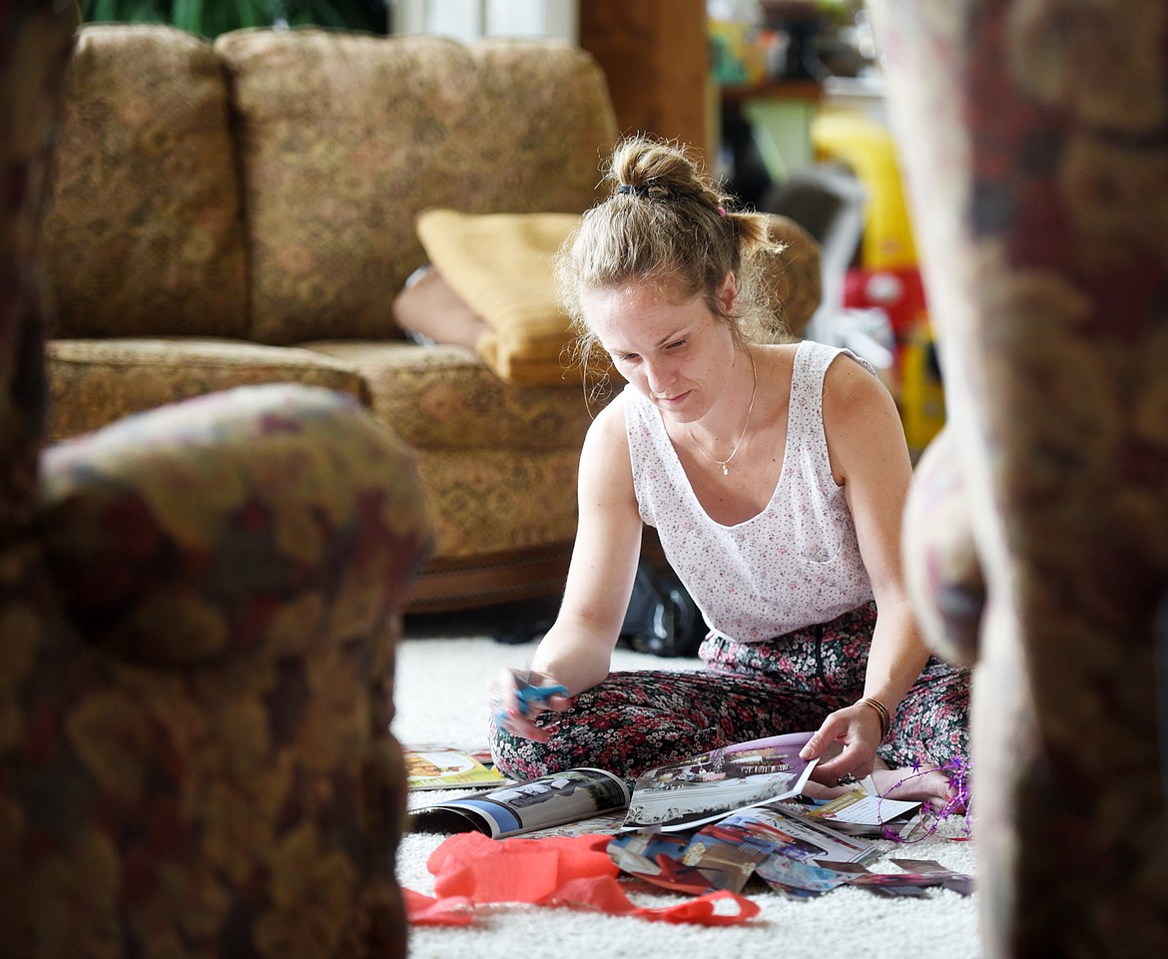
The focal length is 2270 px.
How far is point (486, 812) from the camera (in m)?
2.376
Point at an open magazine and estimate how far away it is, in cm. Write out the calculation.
Position in the image: (647, 795)
Edge pixels: (412, 823), (812, 767)
Apparent size = sqrt((812 - 412)^2 + (823 - 767)^2) = 404 px
Actual size: about 42.8 cm
Distance = focal length * actual size / apparent size = 2270 * 42.8 / 404 = 240.5 cm
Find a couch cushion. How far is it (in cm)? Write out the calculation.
Position in the image: (393, 159)
Edge pixels: (250, 219), (600, 71)
Apparent size = sqrt((600 - 250)^2 + (219 - 71)^2) = 380 px
Actual size: about 62.2 cm
Distance = focal length * actual size / apparent size = 2270 * 62.2 / 380 = 371.6 cm
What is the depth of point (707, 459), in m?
2.619
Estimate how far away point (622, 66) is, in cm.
478.5
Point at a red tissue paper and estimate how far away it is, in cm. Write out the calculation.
Position in the image: (548, 882)
Edge pixels: (407, 889), (755, 906)
Apparent size = sqrt((755 - 407)^2 + (906 - 889)^2) = 348 px
Actual size: about 34.0 cm
Distance = focal length * actual size / apparent size = 2270 * 34.0 / 348 = 221.8 cm
